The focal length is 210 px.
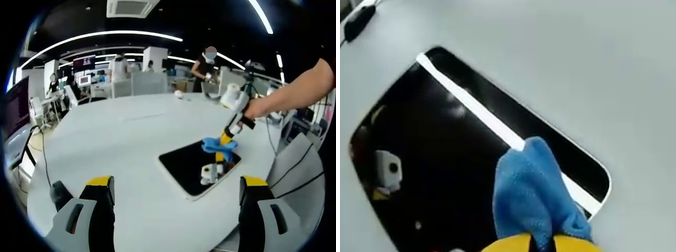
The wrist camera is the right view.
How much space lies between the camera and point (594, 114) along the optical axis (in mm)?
153

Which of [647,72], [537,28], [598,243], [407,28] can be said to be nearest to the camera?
[598,243]

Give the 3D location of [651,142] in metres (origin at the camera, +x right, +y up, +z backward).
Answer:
(0.106, -0.011, -0.134)

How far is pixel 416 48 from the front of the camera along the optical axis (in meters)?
0.239

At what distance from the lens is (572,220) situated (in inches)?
4.29

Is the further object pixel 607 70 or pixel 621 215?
pixel 607 70

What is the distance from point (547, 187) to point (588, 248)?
4.4 cm

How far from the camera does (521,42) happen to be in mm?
201

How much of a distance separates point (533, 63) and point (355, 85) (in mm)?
254

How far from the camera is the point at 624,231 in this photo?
0.376 feet

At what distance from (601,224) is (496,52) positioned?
0.574 ft

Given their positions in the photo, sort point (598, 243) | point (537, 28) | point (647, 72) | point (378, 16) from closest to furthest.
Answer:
point (598, 243), point (647, 72), point (537, 28), point (378, 16)

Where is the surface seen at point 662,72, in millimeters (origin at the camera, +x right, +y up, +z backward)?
(138, 52, -154)

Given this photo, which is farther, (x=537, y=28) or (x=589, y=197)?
(x=537, y=28)

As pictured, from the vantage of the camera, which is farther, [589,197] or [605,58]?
[605,58]

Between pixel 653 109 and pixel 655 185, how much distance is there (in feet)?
0.204

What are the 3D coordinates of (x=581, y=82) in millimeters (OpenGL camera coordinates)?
(60, 36, -167)

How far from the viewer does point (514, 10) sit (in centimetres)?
22.6

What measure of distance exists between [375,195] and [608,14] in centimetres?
30.0

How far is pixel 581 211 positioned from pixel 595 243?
0.093 ft

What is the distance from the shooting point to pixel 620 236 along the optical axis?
114 mm

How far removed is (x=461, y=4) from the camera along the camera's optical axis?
0.260 metres

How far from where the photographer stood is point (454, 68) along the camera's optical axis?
200mm
